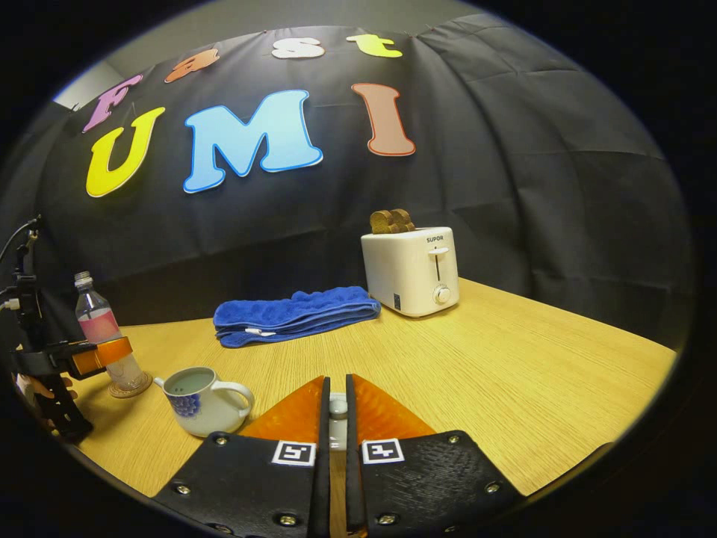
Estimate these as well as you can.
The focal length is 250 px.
**Looking at this photo, what's the depth of the point at 256,275? (Unit: mm)**
around 584 millimetres

**Looking at this photo, what's the depth of the point at 461,294? (Unit: mm)**
around 515 millimetres

**Looking at this photo, what's the depth of the point at 234,217? (Unit: mm)**
around 547 millimetres

**Looking at this photo, what's the depth of the point at 470,400? (Unit: mm)**
around 177 millimetres

